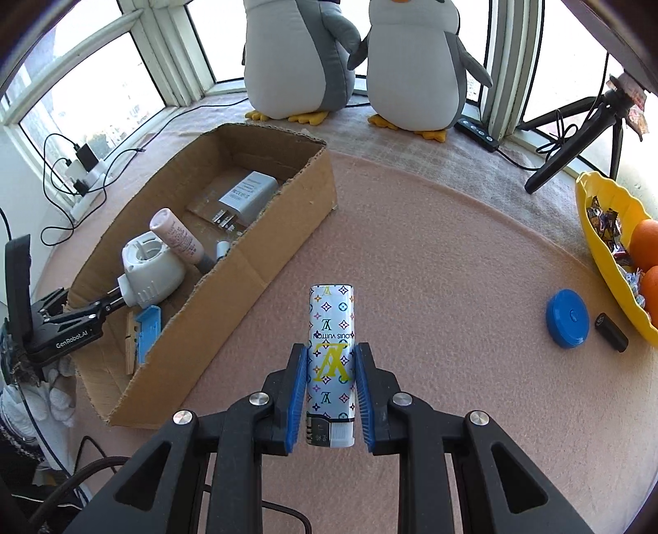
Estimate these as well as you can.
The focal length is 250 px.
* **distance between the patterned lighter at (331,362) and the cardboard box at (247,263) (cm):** 8.3
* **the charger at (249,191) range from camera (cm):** 20.1
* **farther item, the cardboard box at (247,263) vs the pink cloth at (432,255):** pink cloth
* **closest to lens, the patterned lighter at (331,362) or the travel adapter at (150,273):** patterned lighter
